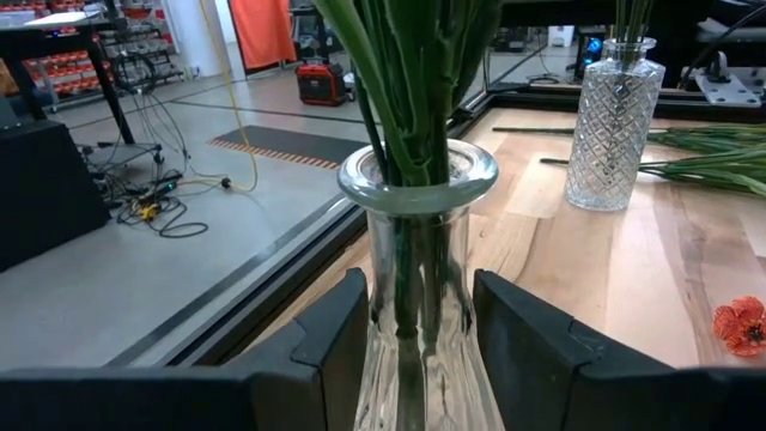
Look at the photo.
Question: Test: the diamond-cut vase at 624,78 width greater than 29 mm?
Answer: yep

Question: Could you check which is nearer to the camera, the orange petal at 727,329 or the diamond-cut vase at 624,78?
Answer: orange petal

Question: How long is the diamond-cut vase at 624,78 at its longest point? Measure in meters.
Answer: 0.132

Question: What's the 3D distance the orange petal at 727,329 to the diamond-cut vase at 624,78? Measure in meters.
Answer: 0.182

